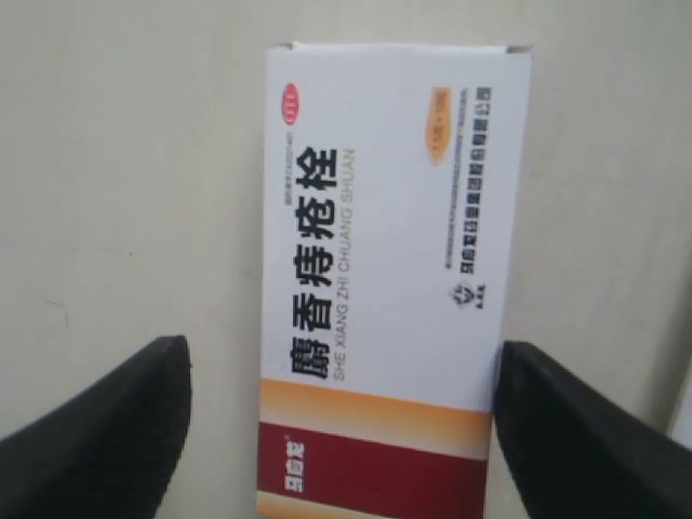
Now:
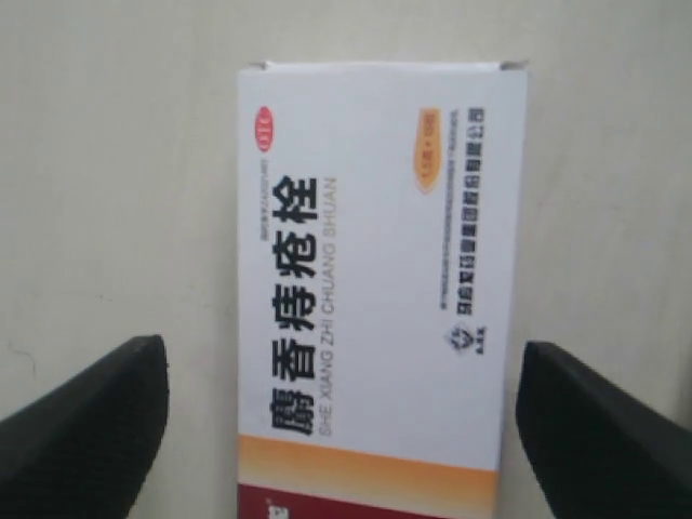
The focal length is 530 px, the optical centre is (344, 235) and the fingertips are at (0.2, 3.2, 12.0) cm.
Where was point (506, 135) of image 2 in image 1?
[510, 113]
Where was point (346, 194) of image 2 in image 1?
[364, 164]
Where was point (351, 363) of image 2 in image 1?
[364, 316]
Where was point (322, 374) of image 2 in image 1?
[337, 325]
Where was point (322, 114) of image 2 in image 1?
[344, 91]
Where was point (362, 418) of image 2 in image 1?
[372, 365]
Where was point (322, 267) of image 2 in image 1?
[340, 230]
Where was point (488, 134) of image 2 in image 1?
[493, 112]
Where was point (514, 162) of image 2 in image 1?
[516, 138]
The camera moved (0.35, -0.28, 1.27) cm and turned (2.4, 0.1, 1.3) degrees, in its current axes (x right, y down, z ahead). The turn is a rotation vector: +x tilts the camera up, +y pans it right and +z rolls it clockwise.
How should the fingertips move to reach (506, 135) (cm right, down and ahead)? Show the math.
Match in image 1: (510, 113)
Lens distortion: small
Corrected for the turn = (510, 113) rotated by (-2.4, -0.1, -1.3) degrees = (505, 133)
Shift in y = 133 - 135 = -2 px, too small to triangulate
Depth ≈ 10.2 cm
Right of the camera = (x - centre x) × depth / focal length = (506 - 344) × 10.2 / 530 = 3.1 cm
Down from the camera = (y - centre y) × depth / focal length = (135 - 235) × 10.2 / 530 = -1.9 cm
Offset = (right, down, depth) - fingertips = (3.1, -1.9, 10.2) - (0.2, 3.2, 12.0) = (2.9, -5.1, -1.8) cm
Between the fingers? no
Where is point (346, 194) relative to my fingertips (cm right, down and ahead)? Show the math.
Match in image 1: (364, 164)
Lens distortion: small
Corrected for the turn = (364, 164) rotated by (-2.4, -0.1, -1.3) degrees = (362, 186)
Shift in x = 362 - 346 = 16 px
Pixels from centre = 362 - 344 = 18 px
Depth = (focal length × move right - pixels from centre × move ahead) / shift = (530 × 0.35 - 18 × 1.27) / 16 = (185.5 - 22.86) / 16 = 162.64 / 16 = 10.2 cm
Right of the camera = (x - centre x) × depth / focal length = (346 - 344) × 10.2 / 530 = 0.0 cm
Down from the camera = (y - centre y) × depth / focal length = (194 - 235) × 10.2 / 530 = -0.8 cm
Offset = (right, down, depth) - fingertips = (0.0, -0.8, 10.2) - (0.2, 3.2, 12.0) = (-0.2, -4.0, -1.8) cm
Between the fingers? no
